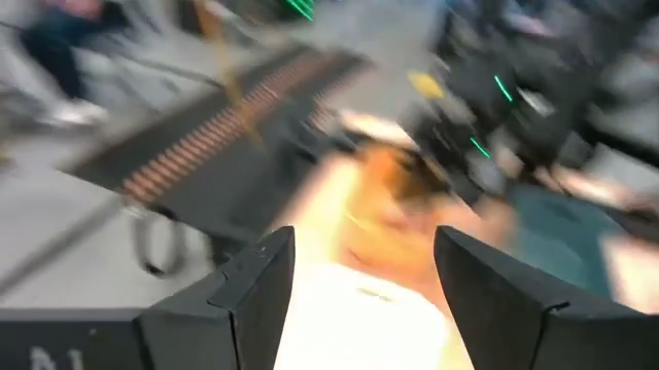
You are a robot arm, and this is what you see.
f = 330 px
3D dist the surface at <223, 271> to the surface at <181, 61> (cm): 348
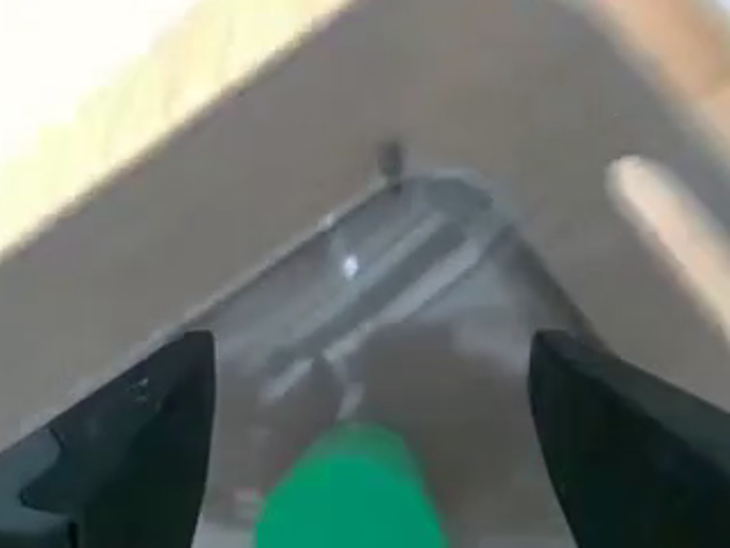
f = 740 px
3D dist the surface at <167, 519> to the surface at <96, 301> (cm): 12
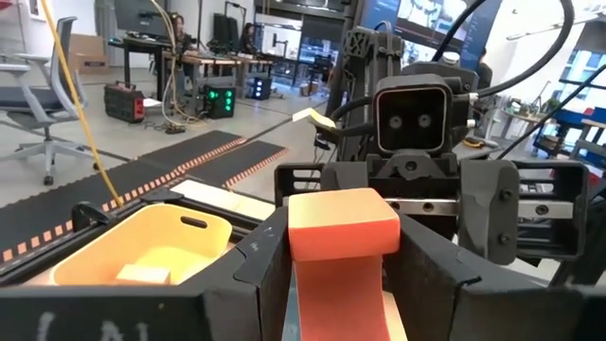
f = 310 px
3D dist the surface at <276, 142> to the surface at <586, 268> (cm): 372
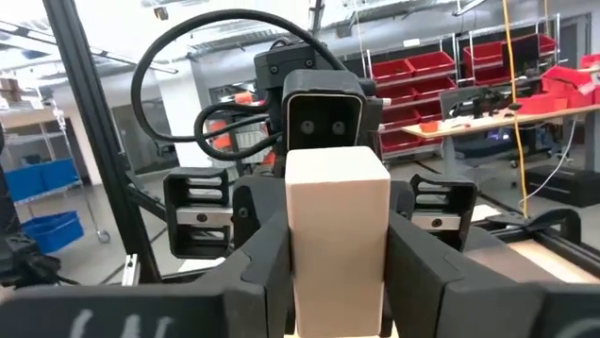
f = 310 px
3D dist the surface at <409, 111> to the surface at <317, 260> (cm): 368
